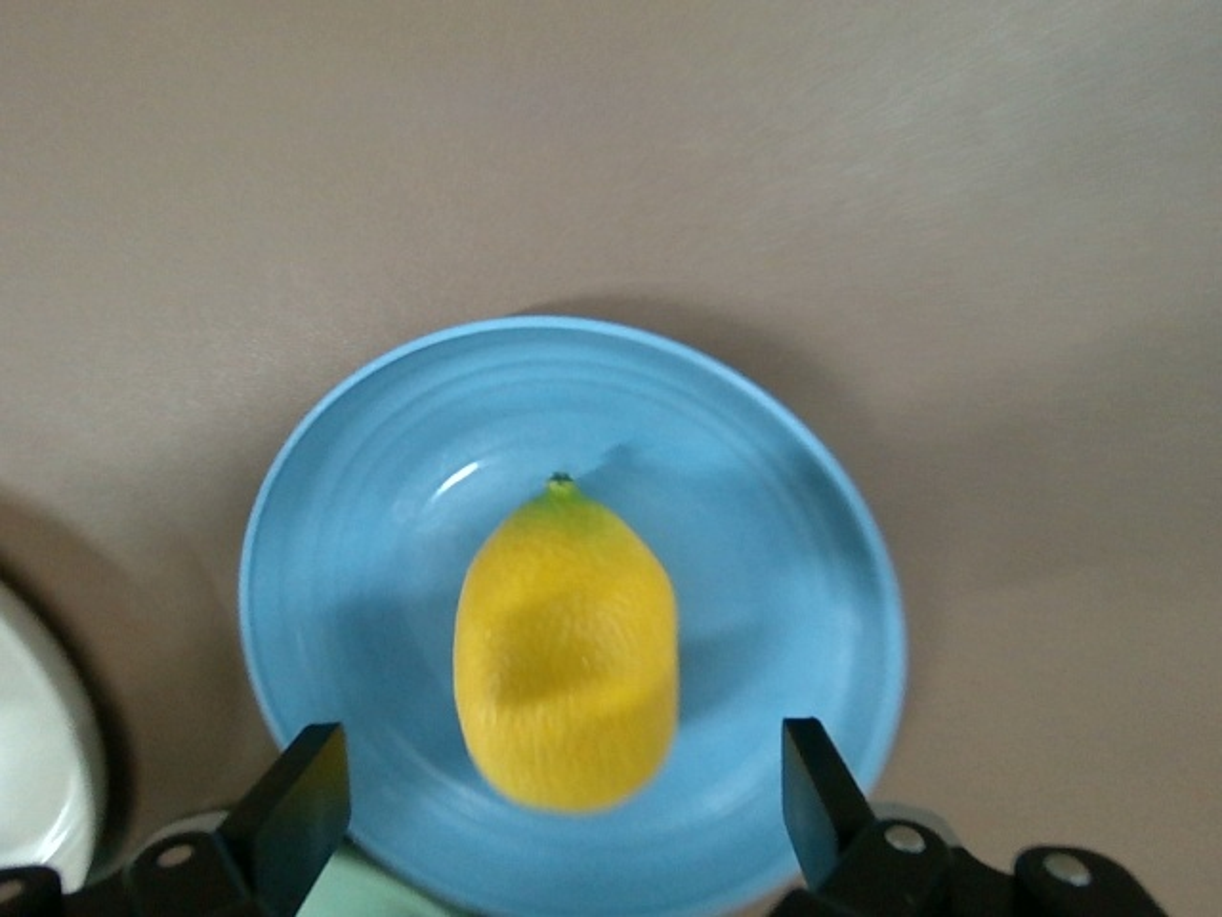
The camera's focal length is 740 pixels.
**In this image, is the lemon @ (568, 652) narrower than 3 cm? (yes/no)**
No

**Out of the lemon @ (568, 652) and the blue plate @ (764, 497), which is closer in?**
The lemon

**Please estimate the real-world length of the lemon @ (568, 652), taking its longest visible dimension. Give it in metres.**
0.089 m

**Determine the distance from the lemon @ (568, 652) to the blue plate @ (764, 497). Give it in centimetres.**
7.4 cm

